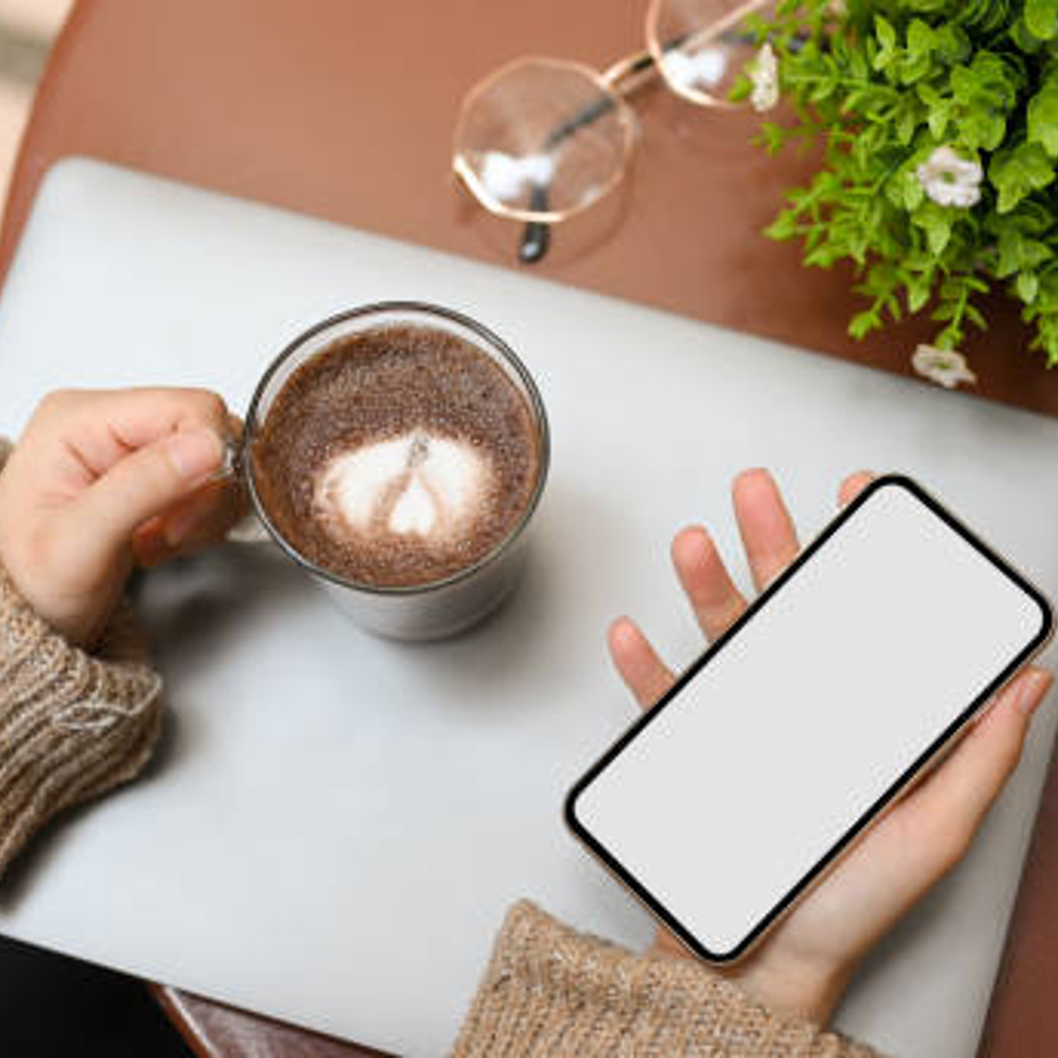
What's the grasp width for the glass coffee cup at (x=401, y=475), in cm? ~8 cm
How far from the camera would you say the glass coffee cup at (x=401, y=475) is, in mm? ~486 mm
